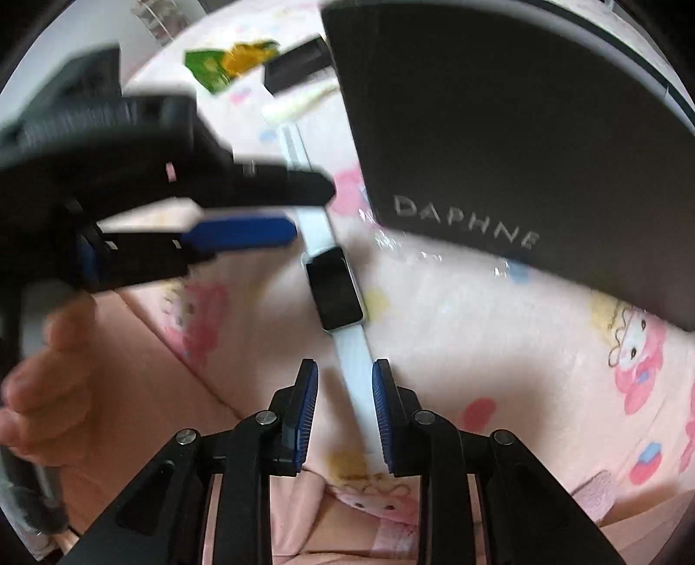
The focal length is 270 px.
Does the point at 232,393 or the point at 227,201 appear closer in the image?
the point at 227,201

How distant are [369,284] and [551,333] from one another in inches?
3.68

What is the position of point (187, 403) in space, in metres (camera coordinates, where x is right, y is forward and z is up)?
(-0.102, 0.145, -0.069)

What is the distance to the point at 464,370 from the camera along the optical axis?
0.352 feet

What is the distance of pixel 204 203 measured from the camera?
90 mm

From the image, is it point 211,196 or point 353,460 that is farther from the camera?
point 353,460

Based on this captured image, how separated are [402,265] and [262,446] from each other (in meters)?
0.10

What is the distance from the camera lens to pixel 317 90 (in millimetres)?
168

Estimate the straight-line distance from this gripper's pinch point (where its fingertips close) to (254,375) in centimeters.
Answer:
5.1

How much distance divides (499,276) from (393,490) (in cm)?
11.6

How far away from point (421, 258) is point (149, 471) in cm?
13.4

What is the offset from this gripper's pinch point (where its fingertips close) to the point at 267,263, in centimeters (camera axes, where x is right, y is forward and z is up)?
(-4.4, 1.8, 5.6)

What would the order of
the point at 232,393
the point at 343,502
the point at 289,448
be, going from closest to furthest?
the point at 289,448
the point at 343,502
the point at 232,393

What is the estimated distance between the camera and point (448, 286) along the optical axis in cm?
11.6

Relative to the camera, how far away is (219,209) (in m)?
0.10

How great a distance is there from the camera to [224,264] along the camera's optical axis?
0.15m

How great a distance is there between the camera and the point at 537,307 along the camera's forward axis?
103mm

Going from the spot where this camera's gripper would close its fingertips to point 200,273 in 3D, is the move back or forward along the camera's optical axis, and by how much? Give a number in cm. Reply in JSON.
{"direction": "forward", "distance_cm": 2.8}

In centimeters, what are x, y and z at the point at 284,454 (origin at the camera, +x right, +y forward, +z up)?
(-1.7, 6.7, -4.5)

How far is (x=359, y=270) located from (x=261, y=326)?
0.199ft

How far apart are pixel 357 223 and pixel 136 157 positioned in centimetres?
10.7

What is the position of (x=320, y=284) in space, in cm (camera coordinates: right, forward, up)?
(-1.1, 12.7, 0.6)

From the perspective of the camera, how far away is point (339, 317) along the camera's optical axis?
122 millimetres

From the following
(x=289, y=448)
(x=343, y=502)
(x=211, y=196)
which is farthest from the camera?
(x=343, y=502)

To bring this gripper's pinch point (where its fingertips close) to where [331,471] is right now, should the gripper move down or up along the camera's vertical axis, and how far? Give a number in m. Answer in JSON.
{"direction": "down", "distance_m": 0.051}

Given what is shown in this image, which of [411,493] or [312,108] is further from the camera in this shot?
[312,108]

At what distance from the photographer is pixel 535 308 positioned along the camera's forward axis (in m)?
0.10
